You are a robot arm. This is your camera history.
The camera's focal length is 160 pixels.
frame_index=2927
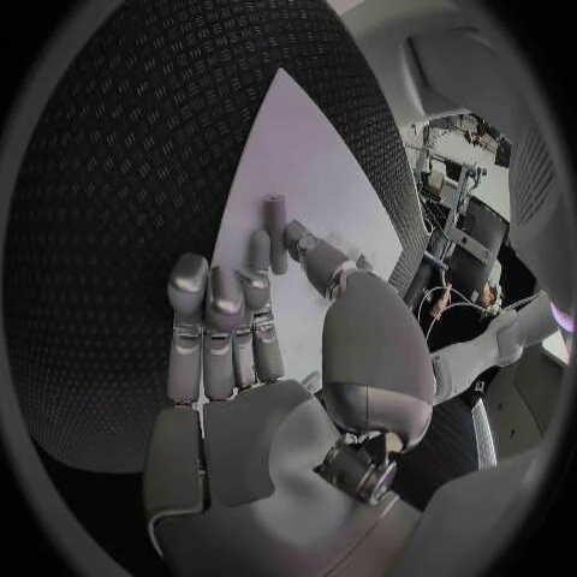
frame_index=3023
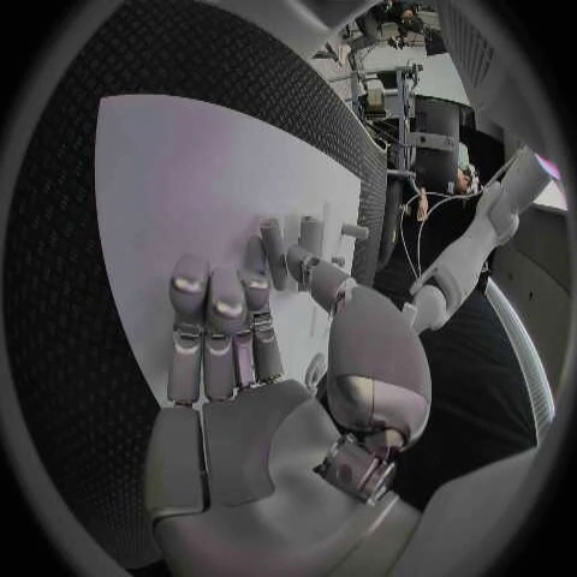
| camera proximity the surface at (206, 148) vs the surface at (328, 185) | the surface at (206, 148) |
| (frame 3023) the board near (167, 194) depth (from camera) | 0.077 m |
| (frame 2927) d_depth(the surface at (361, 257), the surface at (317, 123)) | 0.080 m |
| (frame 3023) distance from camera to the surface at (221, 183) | 0.101 m |
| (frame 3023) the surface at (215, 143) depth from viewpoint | 0.089 m |
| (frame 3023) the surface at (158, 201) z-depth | 0.073 m |
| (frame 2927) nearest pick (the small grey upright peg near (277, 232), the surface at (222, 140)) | the surface at (222, 140) |
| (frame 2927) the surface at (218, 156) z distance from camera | 0.084 m |
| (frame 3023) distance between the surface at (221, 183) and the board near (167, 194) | 0.039 m |
